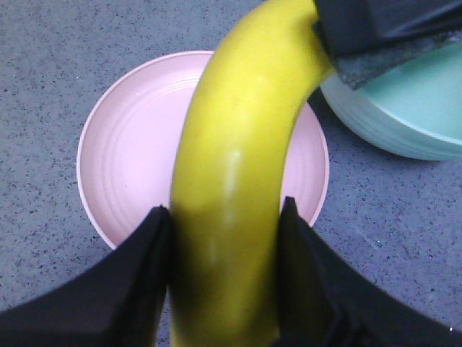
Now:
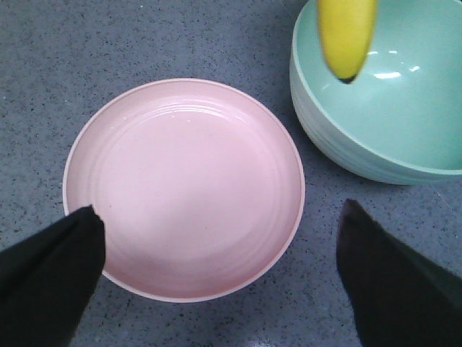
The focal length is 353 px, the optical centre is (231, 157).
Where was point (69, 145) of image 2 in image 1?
[82, 124]
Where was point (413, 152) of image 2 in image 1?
[445, 125]
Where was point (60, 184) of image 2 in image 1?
[74, 164]
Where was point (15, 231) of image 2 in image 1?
[30, 212]
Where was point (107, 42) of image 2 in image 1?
[118, 14]
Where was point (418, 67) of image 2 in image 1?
hidden
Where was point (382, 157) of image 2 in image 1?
[417, 130]
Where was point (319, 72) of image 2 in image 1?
hidden
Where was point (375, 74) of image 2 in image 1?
hidden
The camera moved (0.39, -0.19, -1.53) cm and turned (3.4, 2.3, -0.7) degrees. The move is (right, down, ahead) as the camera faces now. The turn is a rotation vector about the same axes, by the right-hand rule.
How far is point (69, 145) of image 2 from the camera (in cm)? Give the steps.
In image 1: (82, 124)
Lens distortion: small
Corrected for the turn = (82, 124) rotated by (-3.4, -2.3, 0.7) degrees = (66, 143)
Shift in x = 66 - 69 = -3 px, too small to triangulate
Depth by eye: about 32.2 cm
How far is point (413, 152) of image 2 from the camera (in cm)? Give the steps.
In image 1: (445, 125)
Lens distortion: small
Corrected for the turn = (445, 125) rotated by (-3.4, -2.3, 0.7) degrees = (426, 149)
Shift in x = 426 - 413 = 13 px
Pixels from centre = 426 - 231 = 195 px
Depth = (focal length * move right - pixels from centre * move ahead) / shift = (353 * 0.39 - 195 * (-1.53)) / 13 = (137.67 - (-298.35)) / 13 = 436.02 / 13 = 33.5 cm
